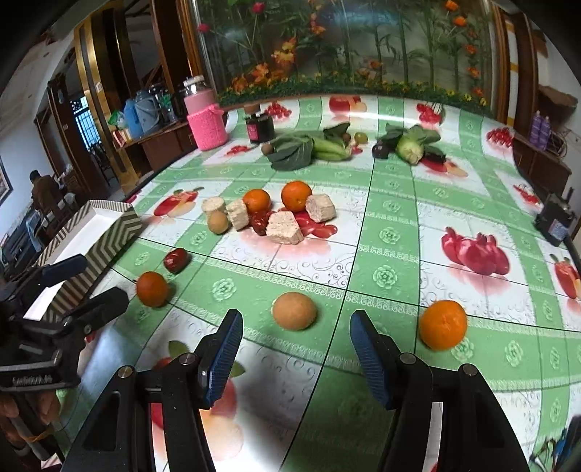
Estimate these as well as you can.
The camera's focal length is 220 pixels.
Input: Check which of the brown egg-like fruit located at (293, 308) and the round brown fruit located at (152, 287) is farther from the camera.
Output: The round brown fruit.
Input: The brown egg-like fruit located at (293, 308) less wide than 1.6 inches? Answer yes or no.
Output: Yes.
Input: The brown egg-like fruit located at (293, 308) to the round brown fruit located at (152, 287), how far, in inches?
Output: 4.8 inches.
